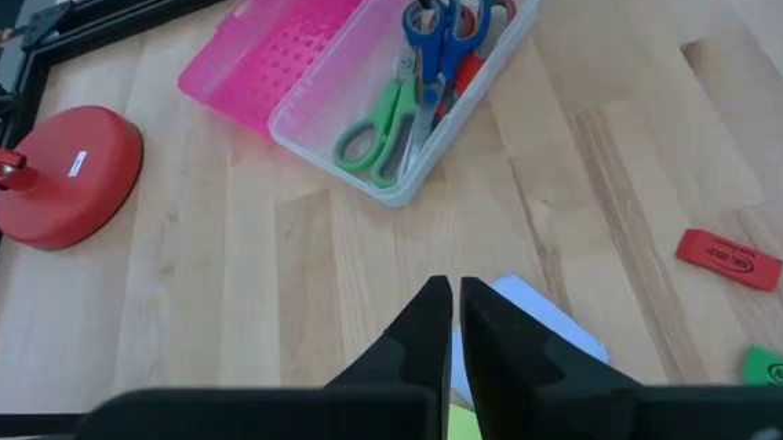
If someone pokes the right side of the green-handled scissors from the camera's perspective, does it slide farther or closer with respect to the red block near (707,250)? Answer in JSON.
Answer:
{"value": "farther"}
Approaching the green-handled scissors to sweep it over to the green block near (768,368): come at it from the right or left, in camera terms? Answer in JSON.
Answer:
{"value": "left"}
Cutting a taut straight cable from the camera to each object, which object, the green-handled scissors or the green block near (768,368), gets the longer cable? Answer in JSON.
Answer:
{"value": "the green-handled scissors"}
